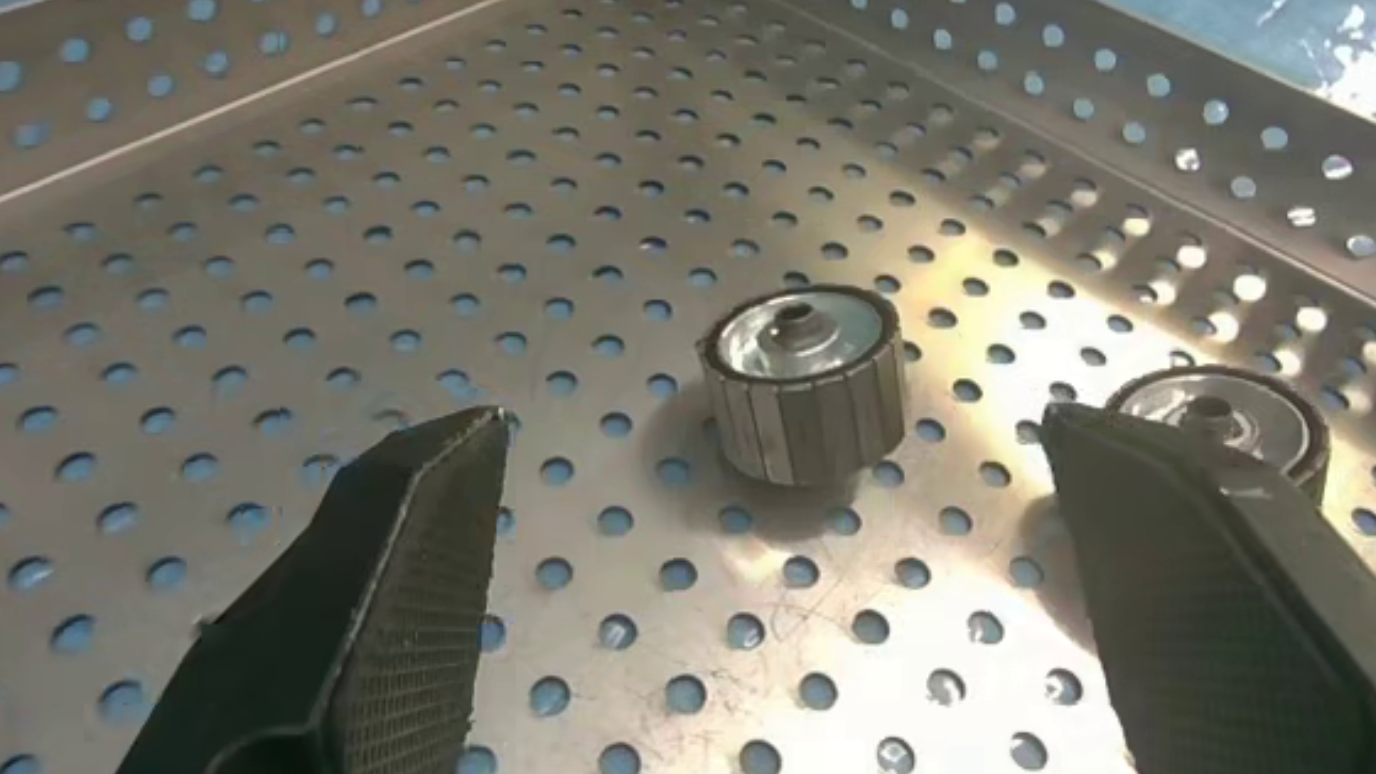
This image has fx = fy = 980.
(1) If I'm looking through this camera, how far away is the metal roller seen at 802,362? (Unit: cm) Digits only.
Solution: 16.9
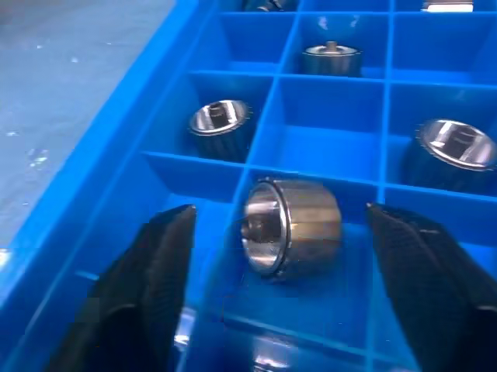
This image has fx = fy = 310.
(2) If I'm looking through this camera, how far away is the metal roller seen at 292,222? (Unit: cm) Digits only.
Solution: 10.8
